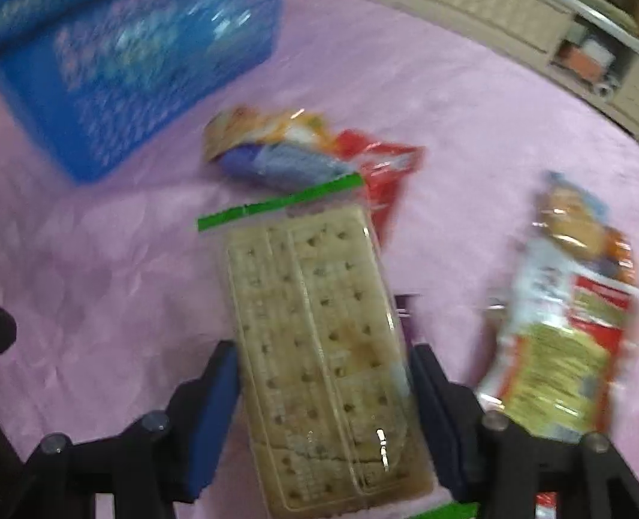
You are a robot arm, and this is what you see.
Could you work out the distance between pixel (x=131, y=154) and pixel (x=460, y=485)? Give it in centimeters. About 24.4 centimeters
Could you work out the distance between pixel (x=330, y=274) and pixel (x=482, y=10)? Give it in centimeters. About 158.6 centimeters
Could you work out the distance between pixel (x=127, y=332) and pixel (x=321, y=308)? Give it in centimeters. About 10.6 centimeters
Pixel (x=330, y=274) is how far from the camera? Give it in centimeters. About 12.0 centimeters
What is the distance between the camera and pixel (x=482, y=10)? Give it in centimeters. About 113.5 centimeters
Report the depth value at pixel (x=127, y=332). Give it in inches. About 6.3 inches
